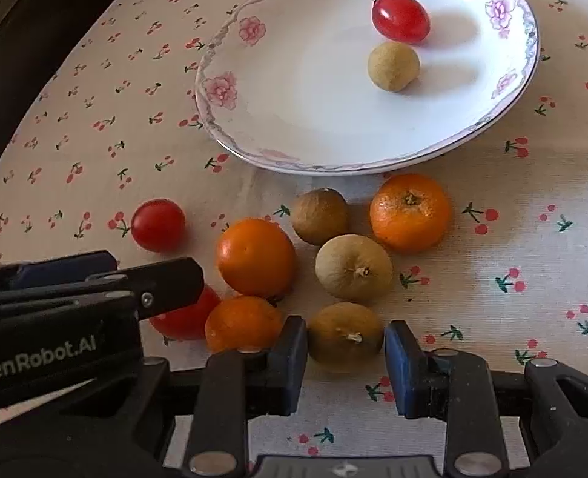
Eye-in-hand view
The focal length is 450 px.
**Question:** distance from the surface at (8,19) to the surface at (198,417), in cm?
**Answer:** Around 46.0 cm.

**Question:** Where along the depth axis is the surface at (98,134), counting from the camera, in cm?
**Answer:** Approximately 29.5 cm.

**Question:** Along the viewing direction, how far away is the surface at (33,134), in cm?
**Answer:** Approximately 32.5 cm.

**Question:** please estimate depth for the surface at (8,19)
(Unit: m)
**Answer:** Roughly 0.346 m from the viewpoint.

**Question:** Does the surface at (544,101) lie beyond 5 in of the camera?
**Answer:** Yes

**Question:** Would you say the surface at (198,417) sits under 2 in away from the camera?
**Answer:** No

